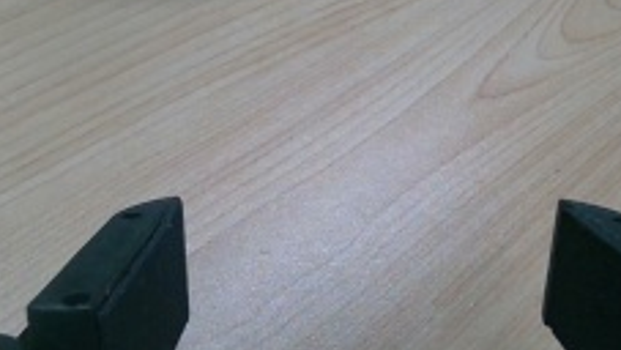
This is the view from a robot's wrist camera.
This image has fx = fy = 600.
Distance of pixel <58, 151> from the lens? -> It's about 6.2 in away.
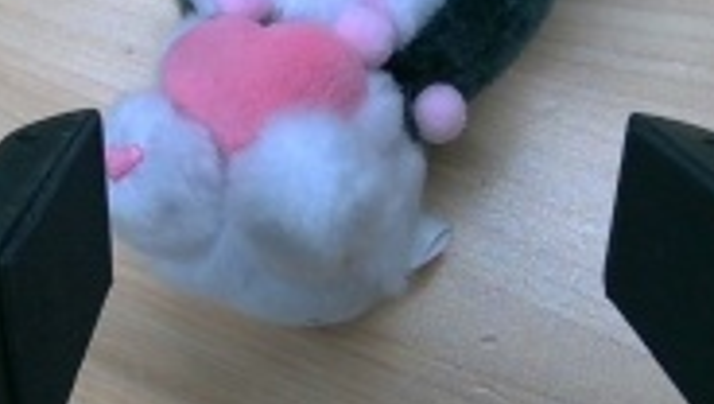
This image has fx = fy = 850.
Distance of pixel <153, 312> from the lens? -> It's about 6.5 in away.
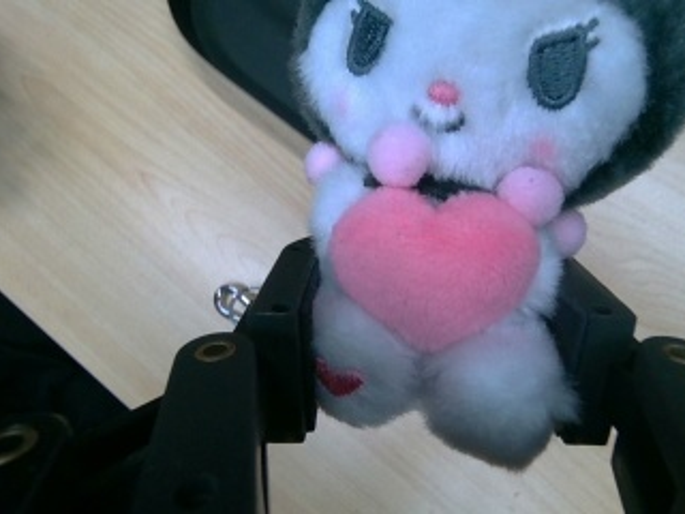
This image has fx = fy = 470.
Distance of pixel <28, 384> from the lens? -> It's about 17.0 in away.
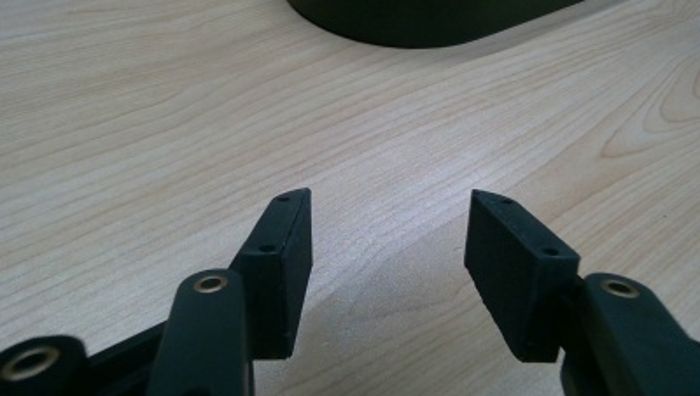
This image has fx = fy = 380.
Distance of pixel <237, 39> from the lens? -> It's about 7.9 in away.
